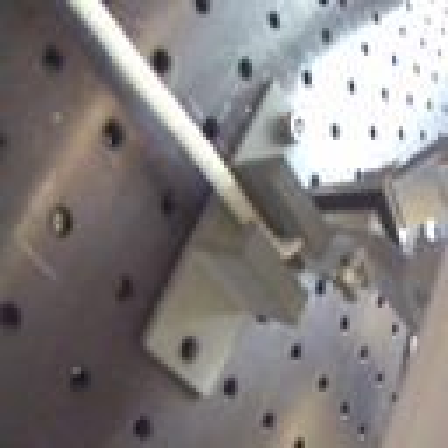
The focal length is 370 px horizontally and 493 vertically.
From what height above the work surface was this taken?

It's 10.4 centimetres up.

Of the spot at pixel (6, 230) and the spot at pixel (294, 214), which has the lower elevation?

It's the spot at pixel (6, 230).

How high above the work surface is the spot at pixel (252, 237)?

It's 3.0 centimetres up.

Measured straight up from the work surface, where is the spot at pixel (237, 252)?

It's 2.7 centimetres up.

